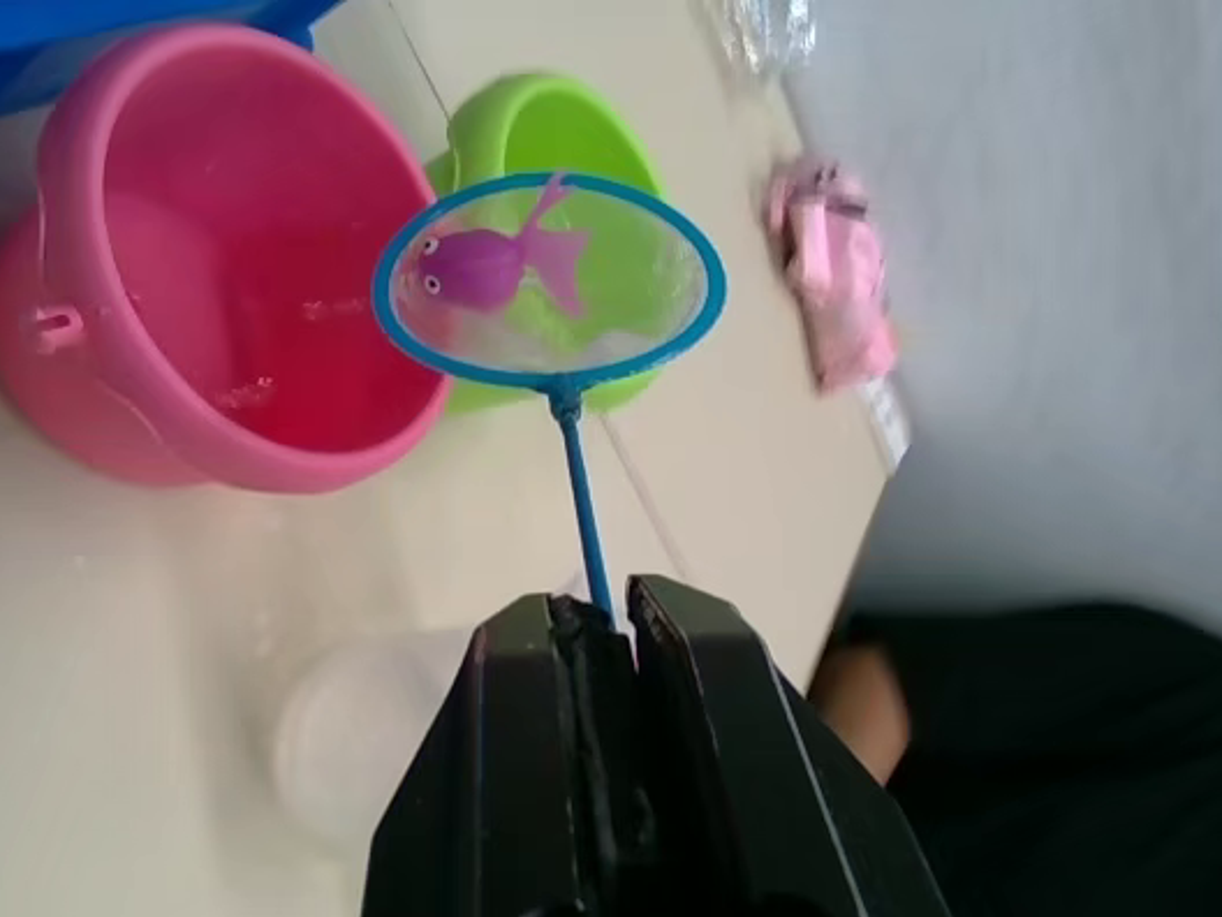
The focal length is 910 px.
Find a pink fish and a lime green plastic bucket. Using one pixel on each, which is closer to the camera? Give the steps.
Pink fish: pixel (468, 267), depth: about 21.3 cm
Lime green plastic bucket: pixel (586, 144), depth: about 34.6 cm
Compare the depths: 21.3 < 34.6
Closer: pink fish
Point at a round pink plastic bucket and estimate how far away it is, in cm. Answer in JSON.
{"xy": [183, 221], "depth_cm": 27.4}
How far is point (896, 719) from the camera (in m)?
0.806
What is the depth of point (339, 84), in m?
0.238
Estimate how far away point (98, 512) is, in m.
0.273
